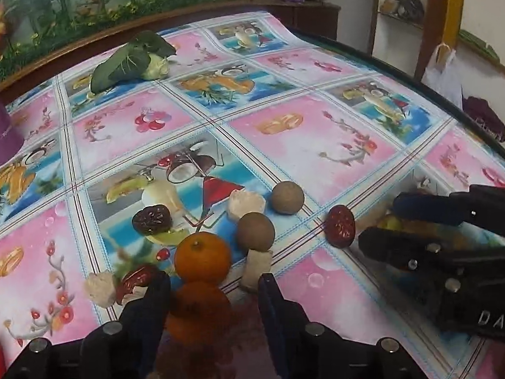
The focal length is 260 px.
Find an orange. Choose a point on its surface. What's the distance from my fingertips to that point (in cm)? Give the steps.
Where the fingertips would meet: pixel (213, 279), depth ~ 13.1 cm
Orange: pixel (204, 254), depth ~ 13.4 cm
Ahead = object depth - fingertip depth = 13.4 - 13.1 = 0.3 cm
Right of the fingertips ~ -0.5 cm
Down from the fingertips ~ -1.2 cm
Straight-line distance = sqrt(ahead**2 + right**2 + down**2) = sqrt(0.3**2 + (-0.5)**2 + (-1.2)**2) = 1.3 cm
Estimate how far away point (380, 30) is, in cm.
85.6
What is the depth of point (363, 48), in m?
1.189
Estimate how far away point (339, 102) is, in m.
0.267
